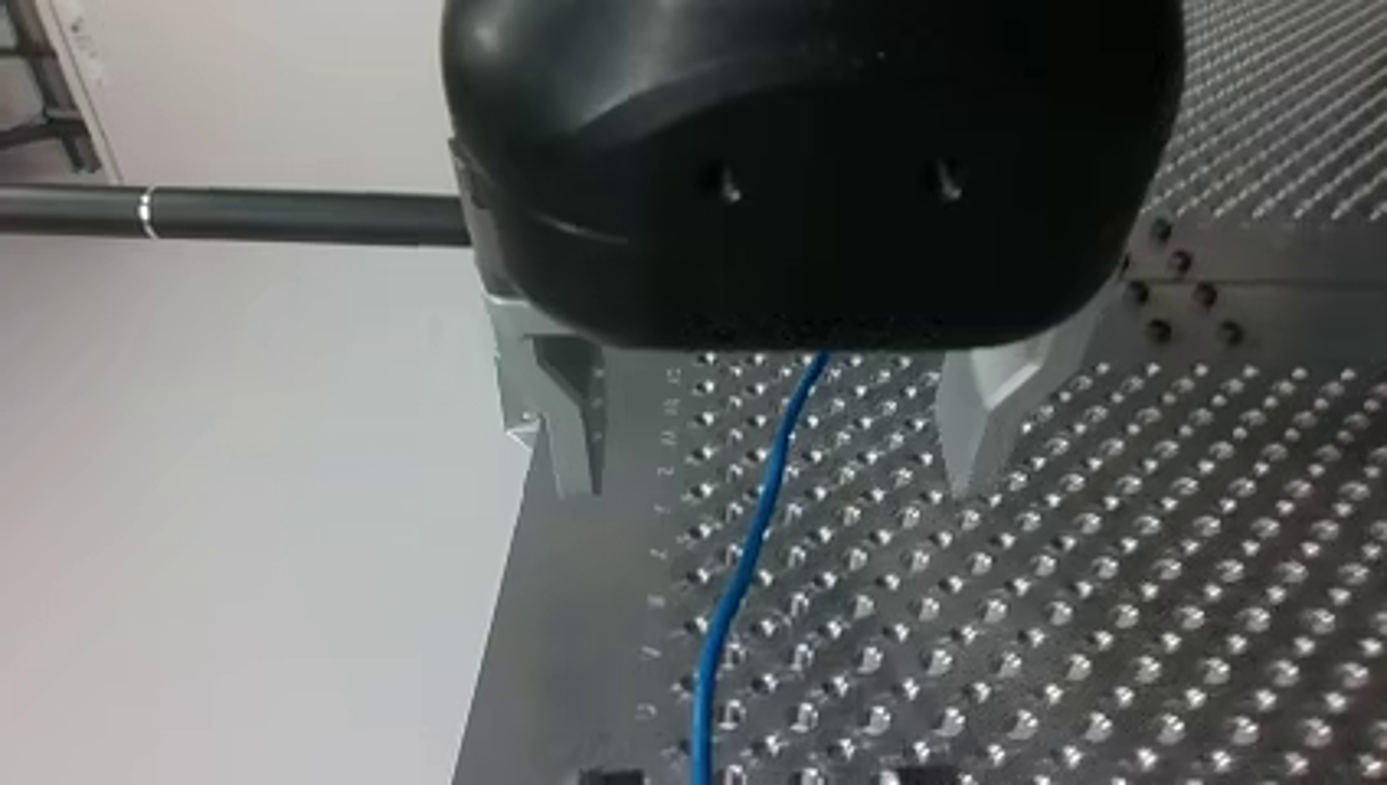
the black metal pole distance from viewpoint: 56 centimeters
